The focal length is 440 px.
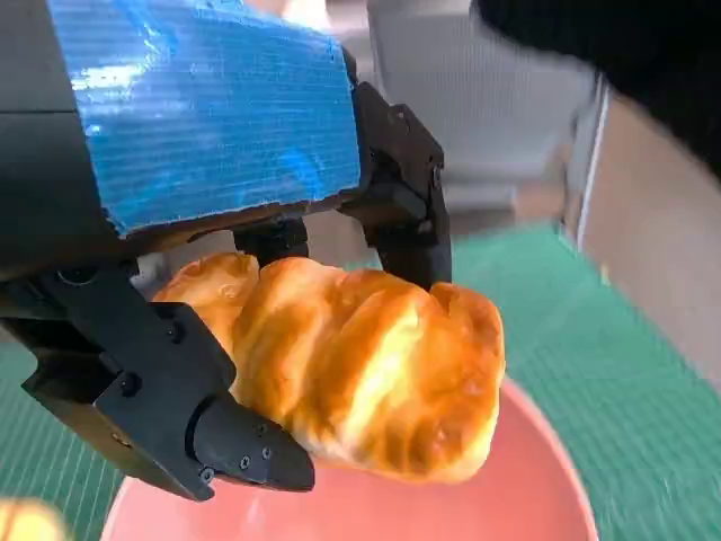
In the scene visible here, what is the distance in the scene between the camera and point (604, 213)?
1.51 metres

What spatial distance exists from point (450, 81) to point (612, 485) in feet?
2.58

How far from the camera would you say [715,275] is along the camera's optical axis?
1260mm

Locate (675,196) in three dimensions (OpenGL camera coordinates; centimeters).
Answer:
(110.5, 26.8, -152.8)

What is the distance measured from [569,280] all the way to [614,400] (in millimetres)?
118

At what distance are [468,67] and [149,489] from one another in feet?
2.83

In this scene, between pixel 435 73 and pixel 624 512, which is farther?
pixel 435 73

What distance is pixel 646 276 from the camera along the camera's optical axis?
1.29m

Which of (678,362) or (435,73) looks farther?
(435,73)

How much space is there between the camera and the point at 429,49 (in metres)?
0.82

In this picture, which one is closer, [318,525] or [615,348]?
[318,525]

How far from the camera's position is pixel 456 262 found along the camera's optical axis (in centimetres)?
41.9

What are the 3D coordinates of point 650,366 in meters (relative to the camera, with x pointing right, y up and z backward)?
(0.208, -0.067, -0.313)

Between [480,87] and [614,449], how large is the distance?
767 millimetres

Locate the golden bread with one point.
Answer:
[361,372]

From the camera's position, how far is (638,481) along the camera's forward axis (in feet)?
0.85

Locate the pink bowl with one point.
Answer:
(530, 497)

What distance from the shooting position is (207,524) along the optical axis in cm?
21.9

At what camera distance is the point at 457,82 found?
2.836 feet
